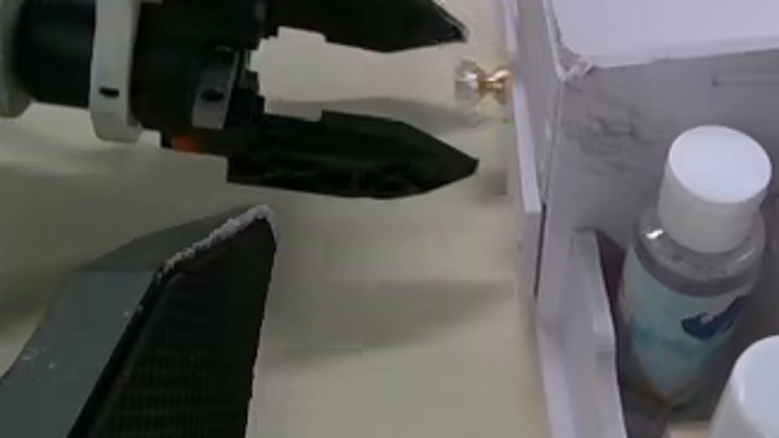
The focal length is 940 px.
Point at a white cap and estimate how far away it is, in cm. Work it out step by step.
Position in the image: (718, 170)
Endpoints: (692, 249), (732, 129)
Size in the image = √((732 - 692)² + (249 - 129)²) = 126 px
Actual size ≈ 2.8 cm
Distance = focal length × actual size / size in the image = 940 × 2.8 / 126 = 20.9 cm
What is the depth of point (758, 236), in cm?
21.2
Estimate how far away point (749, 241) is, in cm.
21.0
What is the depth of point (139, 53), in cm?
27.1
